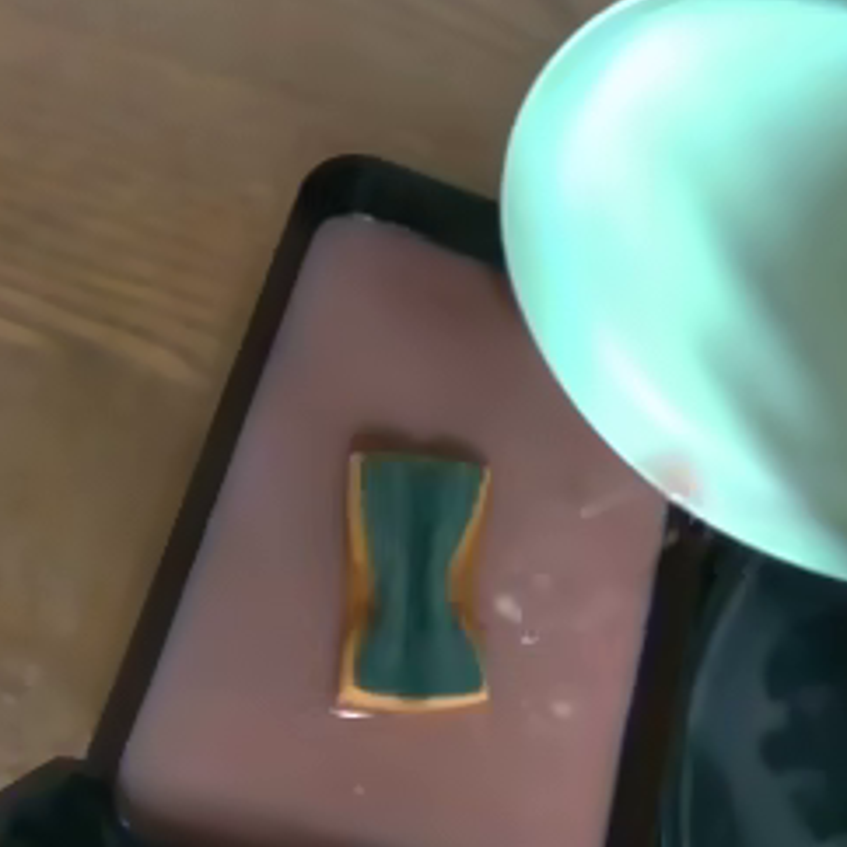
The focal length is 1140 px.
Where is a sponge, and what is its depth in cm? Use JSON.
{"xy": [418, 502], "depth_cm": 42.4}
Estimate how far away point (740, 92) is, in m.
0.257
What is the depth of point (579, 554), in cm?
45.7
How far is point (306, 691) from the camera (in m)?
0.411
